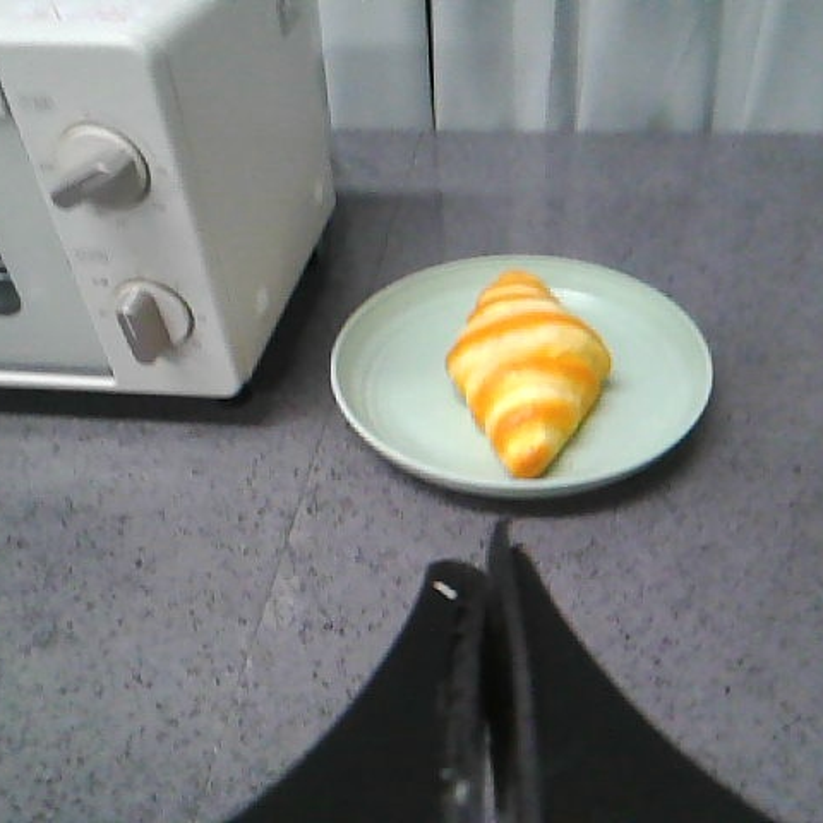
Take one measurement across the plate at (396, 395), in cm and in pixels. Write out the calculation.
Physical size ≈ 19.2 cm
Opposite edges: (331, 377), (710, 377)
Size in the image = 710 − 331 = 379 px
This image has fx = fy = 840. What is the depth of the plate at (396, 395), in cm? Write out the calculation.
Distance from the camera = focal length × physical size / size in the image = 840 × 19.2 / 379 = 42.6 cm
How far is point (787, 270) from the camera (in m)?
0.549
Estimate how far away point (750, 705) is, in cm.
31.8
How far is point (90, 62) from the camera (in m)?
0.315
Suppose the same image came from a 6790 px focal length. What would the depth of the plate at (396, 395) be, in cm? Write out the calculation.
Distance from the camera = focal length × physical size / size in the image = 6790 × 19.2 / 379 = 344.0 cm
